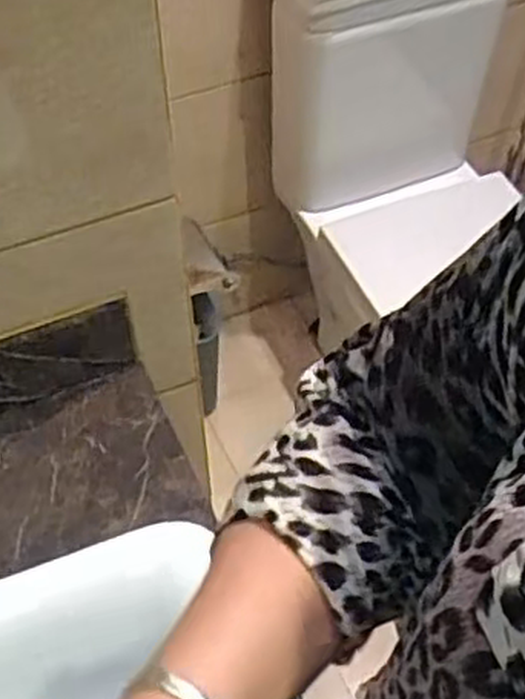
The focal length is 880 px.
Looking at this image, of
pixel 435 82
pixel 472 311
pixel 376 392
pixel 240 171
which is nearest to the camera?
pixel 472 311

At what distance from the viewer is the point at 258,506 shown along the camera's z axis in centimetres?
38.2

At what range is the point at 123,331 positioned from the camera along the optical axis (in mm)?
994

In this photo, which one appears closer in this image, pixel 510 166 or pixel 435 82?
pixel 435 82

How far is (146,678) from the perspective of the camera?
0.326 meters

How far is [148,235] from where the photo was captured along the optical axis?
93.5cm

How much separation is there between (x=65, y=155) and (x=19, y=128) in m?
0.056

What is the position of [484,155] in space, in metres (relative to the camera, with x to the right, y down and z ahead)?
(0.462, -0.402, 1.887)

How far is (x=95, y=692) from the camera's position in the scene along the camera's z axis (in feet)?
2.472

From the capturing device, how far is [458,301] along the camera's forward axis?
351 millimetres

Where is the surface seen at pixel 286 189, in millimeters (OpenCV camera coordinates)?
(47, -324, 1812)

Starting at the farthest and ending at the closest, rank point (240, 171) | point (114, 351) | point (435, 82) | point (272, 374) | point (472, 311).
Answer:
point (272, 374), point (240, 171), point (435, 82), point (114, 351), point (472, 311)

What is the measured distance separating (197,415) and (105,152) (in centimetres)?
42.2

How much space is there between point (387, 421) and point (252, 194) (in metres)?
1.422

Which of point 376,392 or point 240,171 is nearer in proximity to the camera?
point 376,392

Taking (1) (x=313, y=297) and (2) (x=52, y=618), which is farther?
(1) (x=313, y=297)

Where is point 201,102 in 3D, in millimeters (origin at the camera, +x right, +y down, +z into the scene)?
(-108, -432, 1560)

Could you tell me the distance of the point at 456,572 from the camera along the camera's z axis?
0.964 ft

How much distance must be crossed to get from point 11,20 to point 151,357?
44.8 cm

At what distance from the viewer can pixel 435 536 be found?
1.308 feet

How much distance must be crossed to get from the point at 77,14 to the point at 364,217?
2.876ft

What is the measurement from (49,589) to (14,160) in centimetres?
39.1

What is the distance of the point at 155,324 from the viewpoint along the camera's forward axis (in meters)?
1.037
